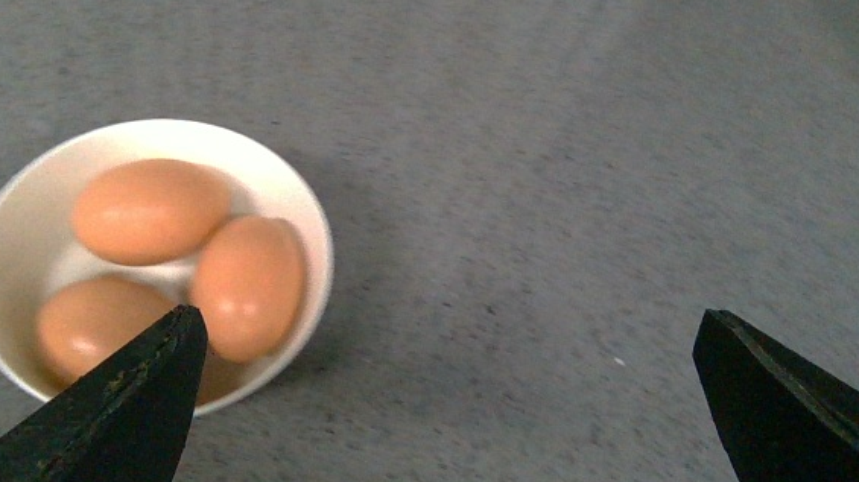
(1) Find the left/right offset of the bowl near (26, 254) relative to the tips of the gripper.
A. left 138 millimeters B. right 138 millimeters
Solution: A.
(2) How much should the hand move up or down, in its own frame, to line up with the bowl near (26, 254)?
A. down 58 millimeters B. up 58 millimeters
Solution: A.
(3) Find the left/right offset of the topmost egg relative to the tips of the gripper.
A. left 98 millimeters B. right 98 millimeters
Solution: A.
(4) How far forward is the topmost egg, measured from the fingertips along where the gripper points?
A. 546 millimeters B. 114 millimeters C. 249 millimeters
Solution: B.
